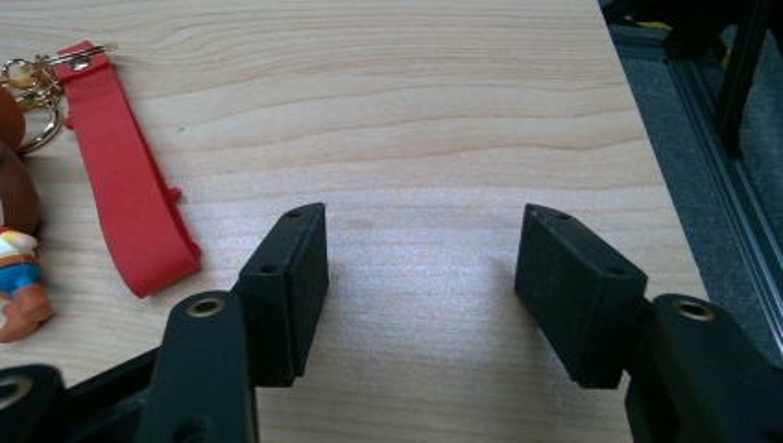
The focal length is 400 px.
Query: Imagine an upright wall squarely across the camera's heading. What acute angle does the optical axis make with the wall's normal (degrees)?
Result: 61
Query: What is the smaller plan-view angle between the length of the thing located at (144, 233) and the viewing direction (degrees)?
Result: 35
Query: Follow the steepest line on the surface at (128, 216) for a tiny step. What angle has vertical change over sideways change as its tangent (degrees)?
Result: 5
